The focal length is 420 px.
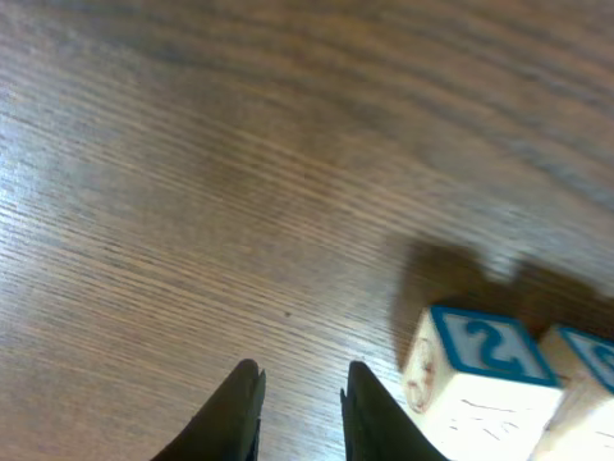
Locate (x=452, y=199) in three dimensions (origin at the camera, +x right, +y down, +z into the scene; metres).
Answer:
(0.040, -0.009, 0.115)

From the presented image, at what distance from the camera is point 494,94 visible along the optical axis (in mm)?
103

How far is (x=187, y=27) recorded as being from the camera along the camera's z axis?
100mm

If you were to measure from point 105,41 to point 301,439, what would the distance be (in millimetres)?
143

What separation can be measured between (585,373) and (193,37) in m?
0.13

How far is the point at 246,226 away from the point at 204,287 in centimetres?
2.5

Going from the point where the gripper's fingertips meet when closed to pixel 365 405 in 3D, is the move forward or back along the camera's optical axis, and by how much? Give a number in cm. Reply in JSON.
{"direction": "back", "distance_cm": 2.3}

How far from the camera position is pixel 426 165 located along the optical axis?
111mm

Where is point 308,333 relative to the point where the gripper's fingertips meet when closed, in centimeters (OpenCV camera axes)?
(0.2, -0.1, 3.9)

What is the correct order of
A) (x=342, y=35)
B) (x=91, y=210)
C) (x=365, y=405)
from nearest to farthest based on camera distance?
(x=365, y=405) → (x=342, y=35) → (x=91, y=210)

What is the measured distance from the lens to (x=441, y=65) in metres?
0.10

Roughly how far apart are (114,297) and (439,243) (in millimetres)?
101

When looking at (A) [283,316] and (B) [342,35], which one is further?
(A) [283,316]

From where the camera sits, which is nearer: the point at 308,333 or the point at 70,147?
the point at 70,147

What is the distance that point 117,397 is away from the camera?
14.8 centimetres

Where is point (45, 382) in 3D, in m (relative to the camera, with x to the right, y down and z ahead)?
(-0.094, 0.054, 0.146)

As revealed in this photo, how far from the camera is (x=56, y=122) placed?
109 millimetres

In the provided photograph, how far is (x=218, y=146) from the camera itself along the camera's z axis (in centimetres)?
11.1

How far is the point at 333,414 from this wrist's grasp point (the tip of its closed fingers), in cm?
6.3

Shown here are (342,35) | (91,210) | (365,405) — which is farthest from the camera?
(91,210)

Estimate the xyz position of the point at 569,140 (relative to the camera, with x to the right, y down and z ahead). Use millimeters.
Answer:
(68, -23, 107)

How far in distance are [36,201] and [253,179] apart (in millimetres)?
64

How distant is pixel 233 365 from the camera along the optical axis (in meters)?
0.14

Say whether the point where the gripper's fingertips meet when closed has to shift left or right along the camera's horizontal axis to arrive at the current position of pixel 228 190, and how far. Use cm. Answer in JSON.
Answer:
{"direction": "left", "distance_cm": 2.0}

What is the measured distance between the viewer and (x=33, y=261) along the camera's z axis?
0.415ft

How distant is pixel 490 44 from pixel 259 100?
5.8 cm
